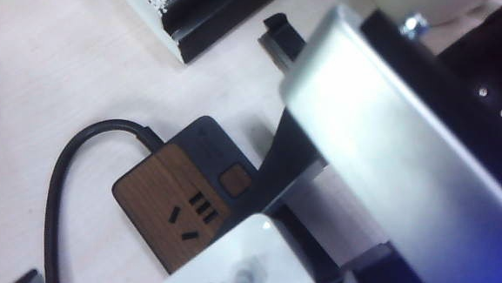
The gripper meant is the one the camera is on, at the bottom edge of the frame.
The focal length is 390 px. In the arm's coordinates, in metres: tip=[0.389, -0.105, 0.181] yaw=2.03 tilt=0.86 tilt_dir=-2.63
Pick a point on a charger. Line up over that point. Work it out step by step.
Charger: pixel (242, 278)
Where the gripper would land: (212, 272)
Offset right in the picture ≈ 0.011 m
Offset up in the picture ≈ -0.001 m
Picture right, in the arm's axes = (cos(yaw), sin(yaw)) = (cos(2.03), sin(2.03)) = (-0.443, 0.896)
Picture up, in the arm's axes = (-sin(yaw), cos(yaw)) = (-0.896, -0.443)
Move = offset right × picture right + offset up × picture up = 0.011 × (-0.443, 0.896) + (-0.001) × (-0.896, -0.443) = (-0.004, 0.010) m
New position = tip + move = (0.389, -0.105) + (-0.004, 0.010) = (0.385, -0.095) m
Length of the move = √((-0.004)² + 0.010²) = 0.011 m
Lined up before the move (within 0.02 m)? 0.011 < 0.02, so yes
